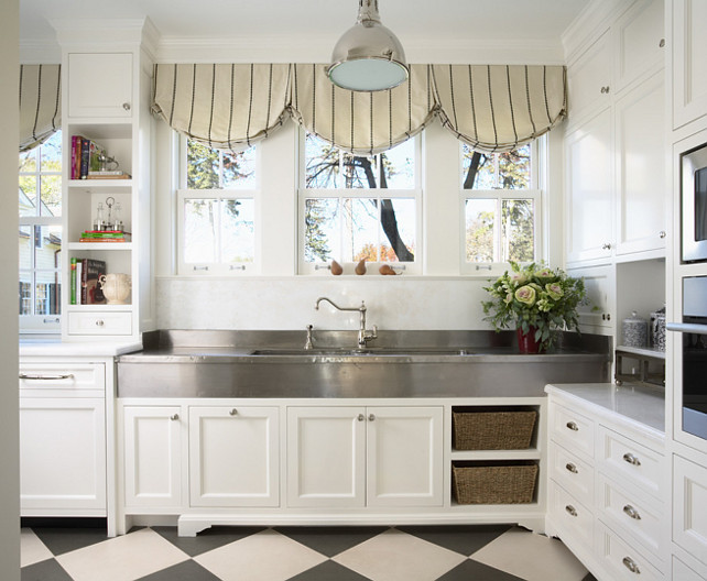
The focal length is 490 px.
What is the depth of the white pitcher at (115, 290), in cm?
286.9
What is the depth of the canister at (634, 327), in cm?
239.3
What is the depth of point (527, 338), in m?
2.740
